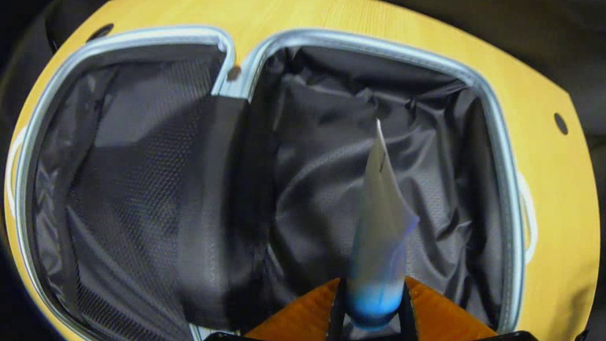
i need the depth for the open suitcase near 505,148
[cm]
It's roughly 14.9 cm from the lens.
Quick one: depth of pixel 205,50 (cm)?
Pixel 205,50 sits about 19.5 cm away.
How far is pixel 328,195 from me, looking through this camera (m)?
About 0.199 m from the camera.
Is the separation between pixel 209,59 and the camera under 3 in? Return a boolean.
false
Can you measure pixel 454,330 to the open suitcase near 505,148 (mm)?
Estimated: 164 mm.
